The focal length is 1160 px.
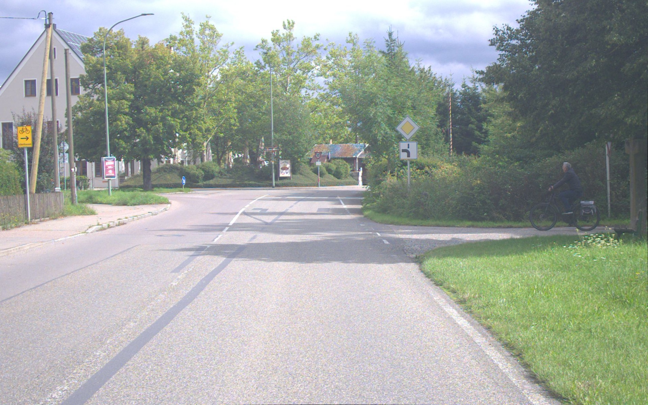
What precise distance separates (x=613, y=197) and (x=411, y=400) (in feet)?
86.4

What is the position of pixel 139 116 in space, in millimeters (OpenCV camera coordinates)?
(-12362, -5531, 78285)

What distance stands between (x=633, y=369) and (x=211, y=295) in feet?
24.2

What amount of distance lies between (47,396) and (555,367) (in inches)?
149

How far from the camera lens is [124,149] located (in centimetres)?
7908

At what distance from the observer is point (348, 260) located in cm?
2103

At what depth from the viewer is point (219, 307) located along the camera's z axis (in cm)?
1366

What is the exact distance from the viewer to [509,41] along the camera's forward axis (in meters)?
24.0

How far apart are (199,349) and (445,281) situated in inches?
260

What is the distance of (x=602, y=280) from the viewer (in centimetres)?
1495

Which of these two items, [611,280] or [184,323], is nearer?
[184,323]

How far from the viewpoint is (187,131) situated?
78532 millimetres

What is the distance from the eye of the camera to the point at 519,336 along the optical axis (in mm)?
10597

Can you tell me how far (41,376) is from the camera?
9.01 m

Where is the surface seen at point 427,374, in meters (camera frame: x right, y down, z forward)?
(0.82, 1.36, 8.98)

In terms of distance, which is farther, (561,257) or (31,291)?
(561,257)

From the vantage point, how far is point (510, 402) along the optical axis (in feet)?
25.9

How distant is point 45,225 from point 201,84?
4759 cm

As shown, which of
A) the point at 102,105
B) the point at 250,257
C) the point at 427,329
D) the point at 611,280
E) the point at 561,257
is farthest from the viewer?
the point at 102,105

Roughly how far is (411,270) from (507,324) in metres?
6.94

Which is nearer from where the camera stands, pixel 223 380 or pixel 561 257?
pixel 223 380

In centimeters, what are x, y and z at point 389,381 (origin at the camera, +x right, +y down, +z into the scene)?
(51, 136, 863)

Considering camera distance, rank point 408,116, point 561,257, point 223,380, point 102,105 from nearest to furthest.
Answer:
point 223,380
point 561,257
point 408,116
point 102,105
